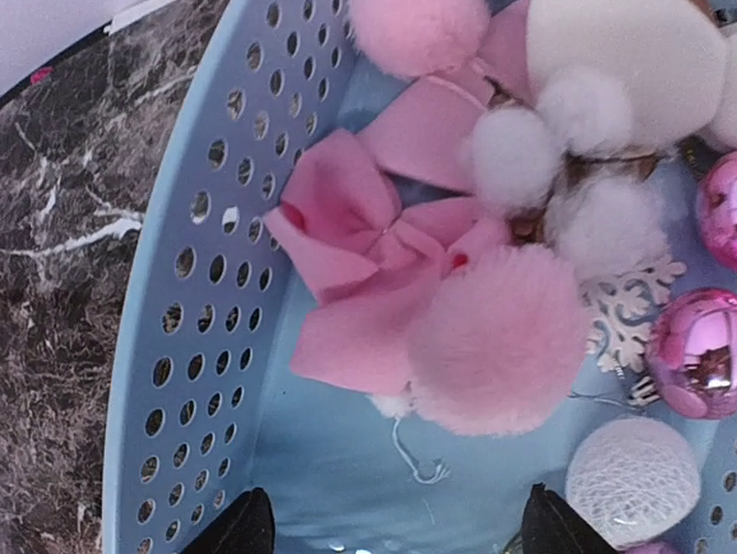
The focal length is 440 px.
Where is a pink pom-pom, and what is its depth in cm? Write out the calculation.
Position in the image: (497, 347)
Opposite edges: (409, 349), (586, 334)
Size in pixels = √((586 - 409)² + (349 - 334)²) = 178 px
Physical size ≈ 5.4 cm
Depth = focal length · physical size / size in pixels = 440 · 5.4 / 178 = 13.3 cm
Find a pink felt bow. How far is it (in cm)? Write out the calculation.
Position in the image: (372, 261)
Opposite edges: (302, 375), (401, 205)
Size in pixels = √((401 - 302)² + (375 - 205)²) = 197 px
Physical size ≈ 6.8 cm
Depth = focal length · physical size / size in pixels = 440 · 6.8 / 197 = 15.2 cm
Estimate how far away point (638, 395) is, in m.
0.147
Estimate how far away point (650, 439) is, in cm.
12.6
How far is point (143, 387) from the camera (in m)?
0.096
